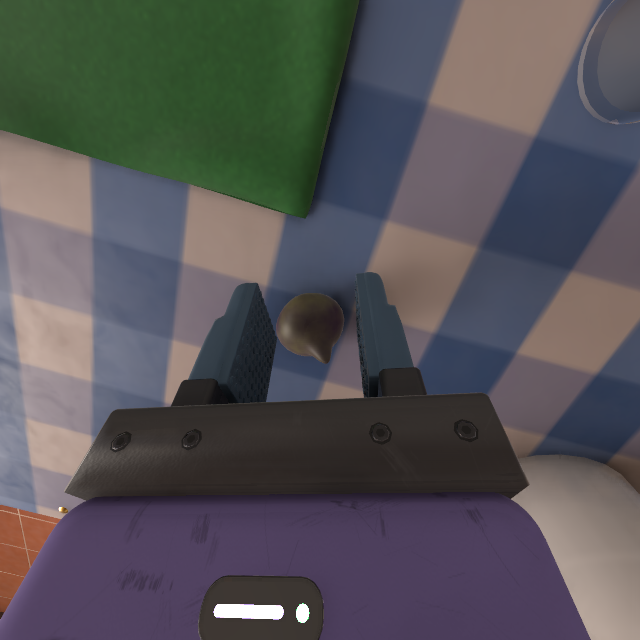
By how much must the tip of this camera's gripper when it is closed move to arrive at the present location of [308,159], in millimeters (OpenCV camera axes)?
(-2, -81, 17)

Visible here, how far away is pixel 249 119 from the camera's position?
0.480 feet

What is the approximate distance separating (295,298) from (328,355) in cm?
3.7

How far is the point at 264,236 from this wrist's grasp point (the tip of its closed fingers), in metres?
0.069

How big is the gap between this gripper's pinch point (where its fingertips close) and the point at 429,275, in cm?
8.7

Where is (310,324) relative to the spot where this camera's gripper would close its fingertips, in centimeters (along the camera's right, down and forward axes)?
(-0.1, 0.7, 1.9)

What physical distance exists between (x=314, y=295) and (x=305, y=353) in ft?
0.112

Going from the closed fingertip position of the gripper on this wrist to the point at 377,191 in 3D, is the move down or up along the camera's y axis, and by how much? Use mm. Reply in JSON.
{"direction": "up", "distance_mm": 69}

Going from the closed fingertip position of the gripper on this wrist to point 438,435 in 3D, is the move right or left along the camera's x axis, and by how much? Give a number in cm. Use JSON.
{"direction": "right", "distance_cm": 2.9}

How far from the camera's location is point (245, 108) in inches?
5.72

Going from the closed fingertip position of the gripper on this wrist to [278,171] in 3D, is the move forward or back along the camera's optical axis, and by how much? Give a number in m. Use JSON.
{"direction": "forward", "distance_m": 0.019}

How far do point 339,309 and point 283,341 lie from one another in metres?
0.038

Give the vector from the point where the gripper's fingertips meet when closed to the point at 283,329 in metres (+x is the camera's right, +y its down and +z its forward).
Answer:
(-0.017, 0.010, 0.022)

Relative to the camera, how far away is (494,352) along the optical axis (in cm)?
18.9

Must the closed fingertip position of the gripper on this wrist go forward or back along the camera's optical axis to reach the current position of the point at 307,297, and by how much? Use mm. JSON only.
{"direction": "forward", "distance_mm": 25}

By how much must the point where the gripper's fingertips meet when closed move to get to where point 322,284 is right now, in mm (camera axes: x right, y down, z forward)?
(5, -18, 48)

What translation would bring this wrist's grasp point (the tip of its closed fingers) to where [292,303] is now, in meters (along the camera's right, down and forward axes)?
(-0.012, -0.004, 0.024)

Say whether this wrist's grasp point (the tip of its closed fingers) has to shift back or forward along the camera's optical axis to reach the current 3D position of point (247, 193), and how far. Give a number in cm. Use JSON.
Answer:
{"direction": "forward", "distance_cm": 2.7}

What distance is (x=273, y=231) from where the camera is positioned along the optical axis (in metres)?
0.169

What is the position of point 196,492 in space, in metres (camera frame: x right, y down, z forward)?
(-0.025, 0.036, 0.057)
